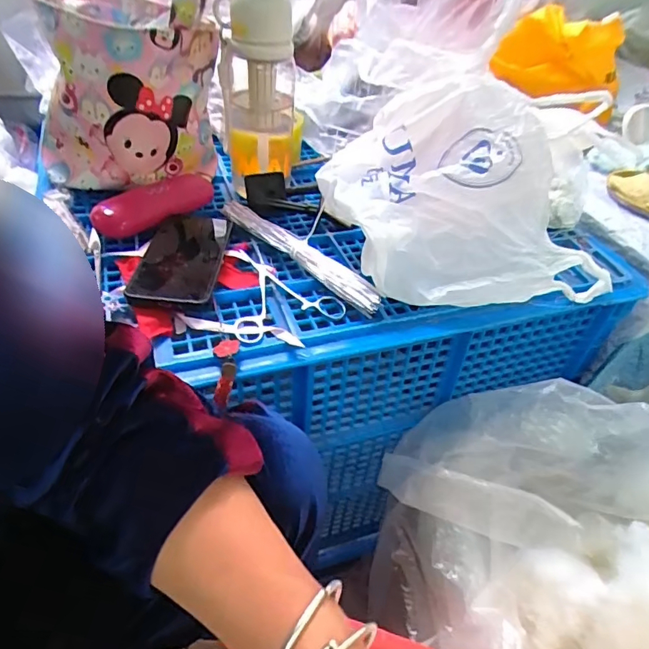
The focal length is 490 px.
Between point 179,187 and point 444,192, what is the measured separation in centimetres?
30.7

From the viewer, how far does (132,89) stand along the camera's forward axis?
510 millimetres

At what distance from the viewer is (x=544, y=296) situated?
512 millimetres

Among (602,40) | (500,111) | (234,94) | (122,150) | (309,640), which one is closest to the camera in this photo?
(309,640)

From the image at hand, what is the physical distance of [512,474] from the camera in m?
0.526

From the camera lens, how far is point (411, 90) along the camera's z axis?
1.861ft

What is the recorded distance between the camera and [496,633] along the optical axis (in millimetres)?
437

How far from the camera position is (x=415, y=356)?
515mm

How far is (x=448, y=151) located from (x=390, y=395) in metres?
0.265

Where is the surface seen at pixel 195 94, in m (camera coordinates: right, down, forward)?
(-0.152, -0.272, 0.581)

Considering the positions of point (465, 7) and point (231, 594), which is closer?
point (231, 594)

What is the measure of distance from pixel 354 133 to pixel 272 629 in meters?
0.579

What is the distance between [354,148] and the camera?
0.579m

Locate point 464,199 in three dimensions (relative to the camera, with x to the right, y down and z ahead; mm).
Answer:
(137, -122, 480)

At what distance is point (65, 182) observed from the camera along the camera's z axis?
1.906 feet

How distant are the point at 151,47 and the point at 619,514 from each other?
68.1cm

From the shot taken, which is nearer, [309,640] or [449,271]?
[309,640]

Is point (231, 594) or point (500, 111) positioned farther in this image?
point (500, 111)

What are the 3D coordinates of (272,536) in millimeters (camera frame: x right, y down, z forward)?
(-29, 119, 276)

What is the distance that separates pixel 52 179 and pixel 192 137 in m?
0.173

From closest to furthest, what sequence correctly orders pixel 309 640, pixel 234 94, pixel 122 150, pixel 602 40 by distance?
pixel 309 640 → pixel 122 150 → pixel 234 94 → pixel 602 40

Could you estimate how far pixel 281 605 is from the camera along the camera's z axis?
0.771 feet
